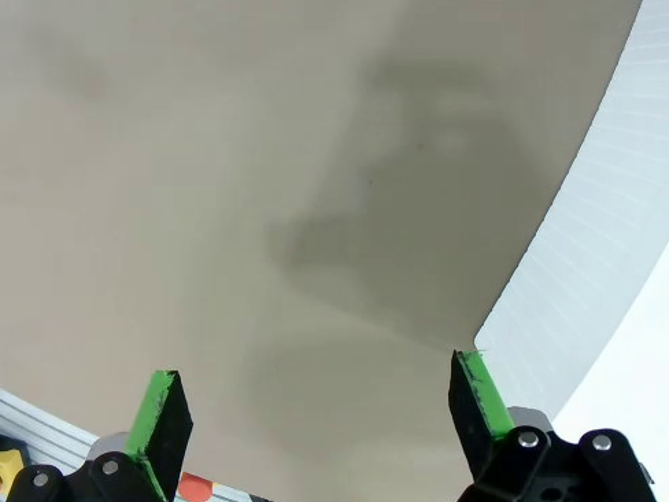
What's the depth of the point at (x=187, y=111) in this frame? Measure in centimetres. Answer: 31.0 centimetres
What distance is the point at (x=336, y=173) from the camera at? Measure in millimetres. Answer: 309 millimetres
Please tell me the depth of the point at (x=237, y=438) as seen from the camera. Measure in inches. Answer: 15.0 inches
